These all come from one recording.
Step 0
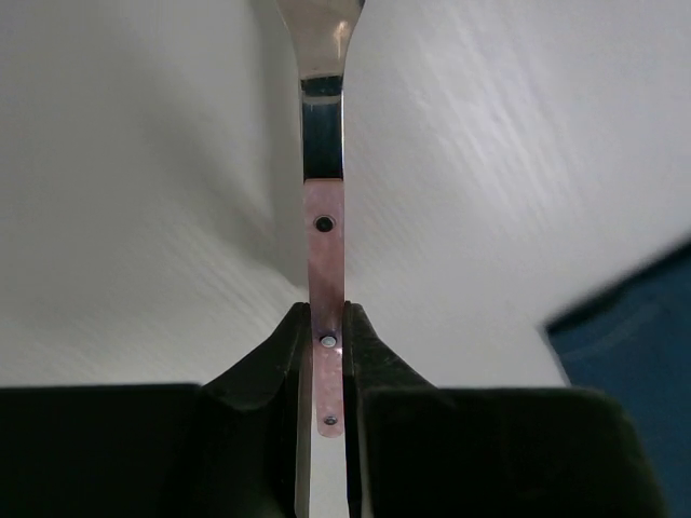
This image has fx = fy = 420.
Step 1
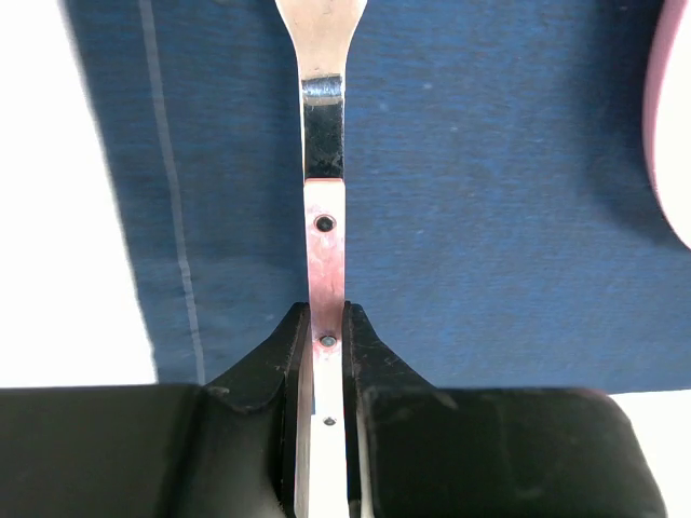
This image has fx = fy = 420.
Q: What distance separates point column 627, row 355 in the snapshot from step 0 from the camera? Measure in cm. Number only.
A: 21.0
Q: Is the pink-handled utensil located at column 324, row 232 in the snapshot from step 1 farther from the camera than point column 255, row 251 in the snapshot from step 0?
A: No.
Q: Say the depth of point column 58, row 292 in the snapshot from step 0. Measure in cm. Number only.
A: 14.5
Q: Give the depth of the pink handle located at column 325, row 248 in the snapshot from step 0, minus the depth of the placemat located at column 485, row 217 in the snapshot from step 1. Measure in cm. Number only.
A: -3.5
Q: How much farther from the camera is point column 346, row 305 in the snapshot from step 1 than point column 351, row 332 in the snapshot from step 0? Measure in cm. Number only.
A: 2.6
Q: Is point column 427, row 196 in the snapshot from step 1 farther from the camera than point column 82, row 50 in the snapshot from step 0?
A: Yes.
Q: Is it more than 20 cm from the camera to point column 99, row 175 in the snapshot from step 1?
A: No.
